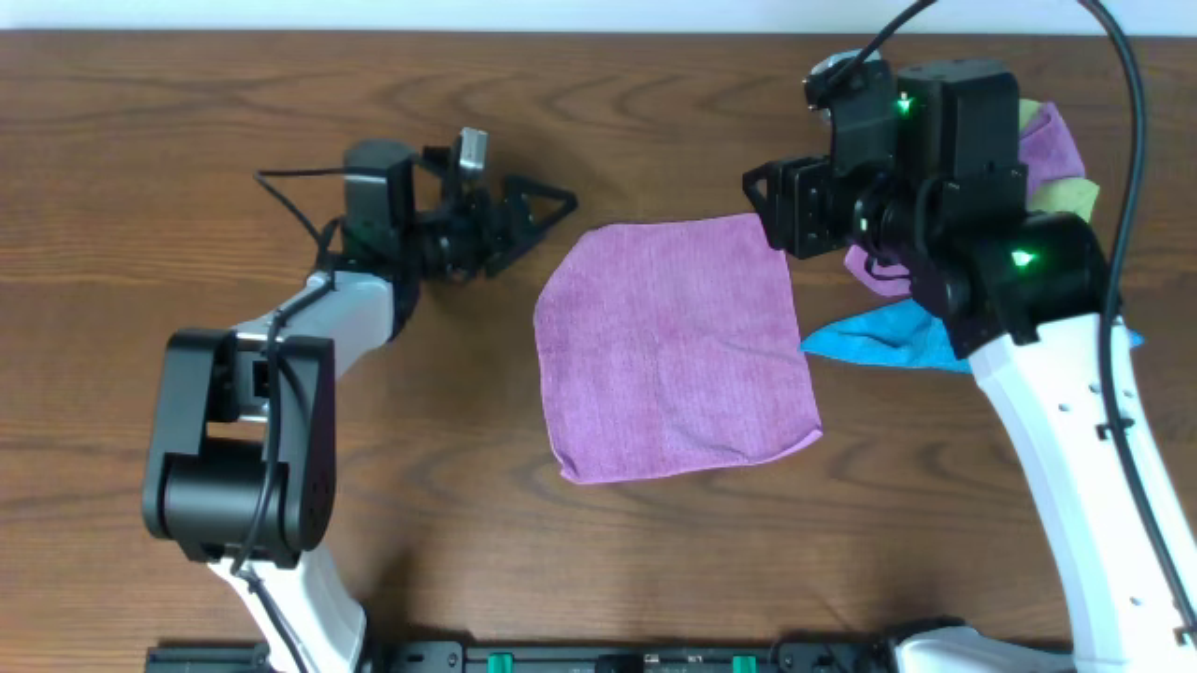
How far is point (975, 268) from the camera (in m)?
0.438
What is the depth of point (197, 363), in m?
0.494
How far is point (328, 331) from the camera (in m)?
0.563
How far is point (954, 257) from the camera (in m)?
0.455
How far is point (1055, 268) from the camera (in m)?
0.436
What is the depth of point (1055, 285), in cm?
43.3
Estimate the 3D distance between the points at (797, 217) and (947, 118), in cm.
13.5
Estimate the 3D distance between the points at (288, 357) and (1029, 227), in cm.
41.5
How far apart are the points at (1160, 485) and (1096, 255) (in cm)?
11.8
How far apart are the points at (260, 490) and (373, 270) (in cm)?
25.9
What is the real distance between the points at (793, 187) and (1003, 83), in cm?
15.2
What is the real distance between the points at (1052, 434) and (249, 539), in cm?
43.5
